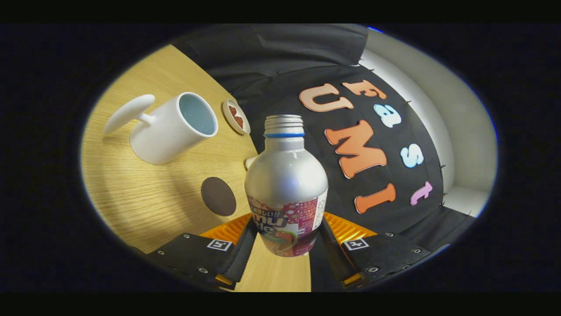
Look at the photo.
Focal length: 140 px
From the viewpoint of this photo, the dark round coaster at pixel (218, 196) is 0.243 meters away.
Between the spot at (166, 188) and the pink label at pixel (297, 217), the more distant from the lens is the spot at (166, 188).
Along the camera's viewing axis, the spot at (215, 190) is 0.243 meters out.
The spot at (202, 113) is at a depth of 0.163 meters.
Measured point to point, the pink label at pixel (297, 217) and the spot at (166, 188) are 0.168 meters apart.
Straight-line distance, the dark round coaster at pixel (218, 196) to the spot at (275, 213): 0.190 meters.
The spot at (268, 126) and the spot at (202, 113) are 0.129 meters apart.
